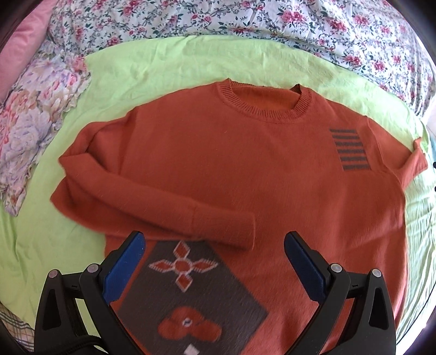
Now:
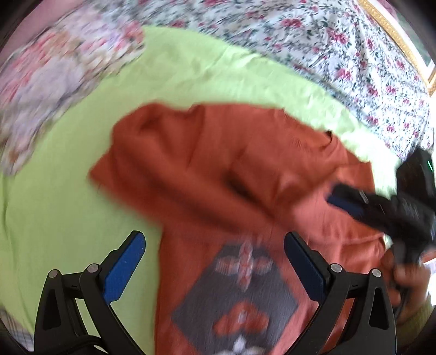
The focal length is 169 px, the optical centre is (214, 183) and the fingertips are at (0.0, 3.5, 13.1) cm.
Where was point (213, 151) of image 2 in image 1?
[145, 150]
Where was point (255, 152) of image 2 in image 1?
[197, 138]
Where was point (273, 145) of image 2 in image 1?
[219, 123]
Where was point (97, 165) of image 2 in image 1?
[57, 191]
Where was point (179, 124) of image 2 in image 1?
[116, 133]
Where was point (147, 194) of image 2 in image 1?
[91, 208]
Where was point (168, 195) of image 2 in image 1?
[106, 206]
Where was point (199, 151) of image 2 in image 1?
[130, 154]
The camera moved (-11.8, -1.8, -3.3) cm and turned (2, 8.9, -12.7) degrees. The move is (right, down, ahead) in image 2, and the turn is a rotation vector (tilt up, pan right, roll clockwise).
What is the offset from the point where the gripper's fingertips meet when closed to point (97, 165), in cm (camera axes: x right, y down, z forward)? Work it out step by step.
Match in image 1: (57, 191)
Lens distortion: too large to triangulate
Estimated depth: about 16.6 cm
Right of the camera: about -14.0 cm
Down from the camera: about -2.1 cm
Offset = (right, down, depth) - fingertips = (-14.0, -2.1, 16.6) - (0.0, 3.5, 13.1) = (-14.0, -5.6, 3.5) cm
Is that point where the fingertips would close? no
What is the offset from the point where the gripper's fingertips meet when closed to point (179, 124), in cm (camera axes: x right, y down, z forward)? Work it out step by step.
Match in image 1: (116, 133)
Lens distortion: too large to triangulate
Estimated depth: about 22.4 cm
Right of the camera: about -4.9 cm
Down from the camera: about -8.3 cm
Offset = (right, down, depth) - fingertips = (-4.9, -8.3, 22.4) - (0.0, 3.5, 13.1) = (-4.9, -11.8, 9.3) cm
Is that point where the fingertips would close? no
